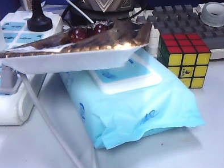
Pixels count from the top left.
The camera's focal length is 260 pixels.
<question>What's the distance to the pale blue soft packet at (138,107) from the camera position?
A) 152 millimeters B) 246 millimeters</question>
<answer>B) 246 millimeters</answer>
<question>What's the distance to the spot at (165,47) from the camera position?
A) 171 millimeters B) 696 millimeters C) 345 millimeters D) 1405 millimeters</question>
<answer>C) 345 millimeters</answer>
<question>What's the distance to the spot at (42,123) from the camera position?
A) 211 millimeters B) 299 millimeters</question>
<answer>B) 299 millimeters</answer>
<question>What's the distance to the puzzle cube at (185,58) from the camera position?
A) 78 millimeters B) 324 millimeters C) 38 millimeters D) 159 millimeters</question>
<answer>B) 324 millimeters</answer>
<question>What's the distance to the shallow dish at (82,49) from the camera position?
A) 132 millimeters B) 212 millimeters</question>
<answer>B) 212 millimeters</answer>
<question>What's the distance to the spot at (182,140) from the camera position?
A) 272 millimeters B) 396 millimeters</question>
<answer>A) 272 millimeters</answer>
